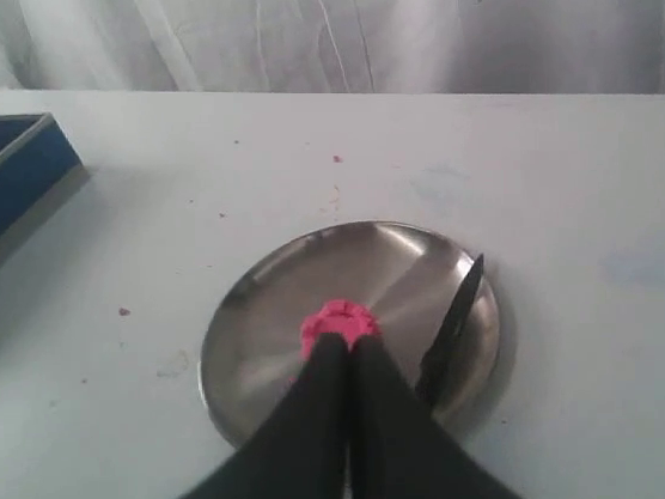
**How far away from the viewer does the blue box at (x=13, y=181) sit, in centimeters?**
About 84.4 cm

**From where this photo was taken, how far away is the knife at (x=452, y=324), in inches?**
About 20.1 in

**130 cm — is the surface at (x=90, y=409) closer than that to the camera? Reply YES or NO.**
YES

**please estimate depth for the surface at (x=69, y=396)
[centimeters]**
About 59.6 cm

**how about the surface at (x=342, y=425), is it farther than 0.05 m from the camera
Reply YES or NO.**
YES

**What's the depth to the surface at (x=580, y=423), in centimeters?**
About 42.2 cm

